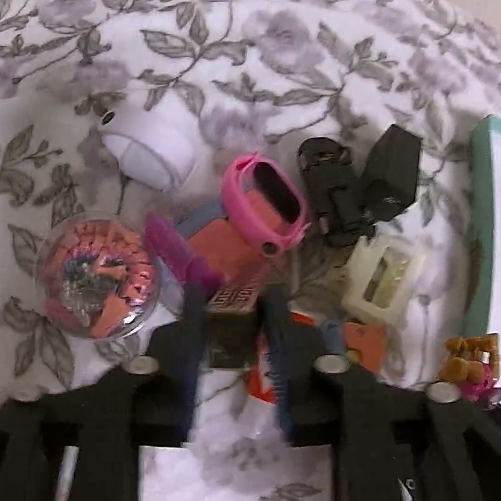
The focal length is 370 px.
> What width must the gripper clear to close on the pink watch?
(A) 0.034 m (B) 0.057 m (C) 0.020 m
(B)
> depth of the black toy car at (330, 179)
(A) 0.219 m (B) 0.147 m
(A)
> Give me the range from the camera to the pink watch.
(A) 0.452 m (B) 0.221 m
(B)
